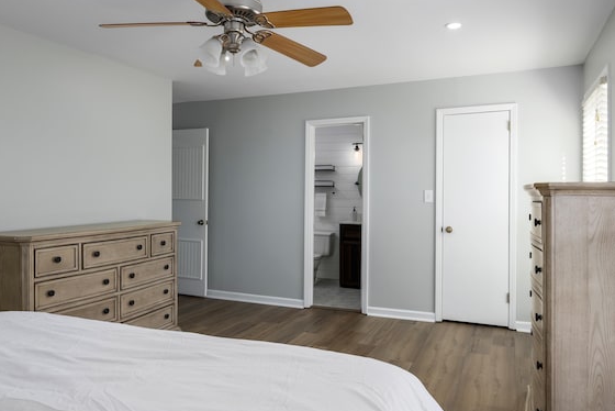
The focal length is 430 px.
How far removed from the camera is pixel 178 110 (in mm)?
5500

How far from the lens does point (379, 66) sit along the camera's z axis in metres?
3.84

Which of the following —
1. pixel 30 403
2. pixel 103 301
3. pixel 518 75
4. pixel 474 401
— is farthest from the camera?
pixel 518 75

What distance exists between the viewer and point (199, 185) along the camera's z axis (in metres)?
5.23

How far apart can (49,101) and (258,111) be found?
2248 millimetres

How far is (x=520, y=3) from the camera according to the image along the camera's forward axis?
2.55 m

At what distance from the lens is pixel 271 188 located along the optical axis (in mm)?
5010

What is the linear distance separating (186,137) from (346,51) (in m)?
2.63

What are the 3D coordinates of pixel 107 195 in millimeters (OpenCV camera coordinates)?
(-1737, -92, 3789)

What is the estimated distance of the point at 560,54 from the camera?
3.48 metres

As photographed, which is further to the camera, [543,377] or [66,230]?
[66,230]

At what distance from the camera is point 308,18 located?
1997 mm

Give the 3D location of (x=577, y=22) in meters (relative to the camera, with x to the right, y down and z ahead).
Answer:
(1.79, -1.21, 2.83)

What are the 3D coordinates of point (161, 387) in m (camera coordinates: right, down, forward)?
(-0.40, 0.49, 1.20)

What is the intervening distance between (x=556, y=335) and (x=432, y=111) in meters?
2.89

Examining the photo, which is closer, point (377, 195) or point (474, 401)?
point (474, 401)

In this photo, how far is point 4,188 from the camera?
9.84 feet

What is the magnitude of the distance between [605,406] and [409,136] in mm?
3030

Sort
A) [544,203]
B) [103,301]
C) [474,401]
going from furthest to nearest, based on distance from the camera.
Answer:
[103,301]
[474,401]
[544,203]

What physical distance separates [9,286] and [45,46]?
1781mm

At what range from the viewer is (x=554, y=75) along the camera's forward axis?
3.86m

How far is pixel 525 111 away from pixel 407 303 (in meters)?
2.16

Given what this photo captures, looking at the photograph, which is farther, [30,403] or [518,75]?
[518,75]
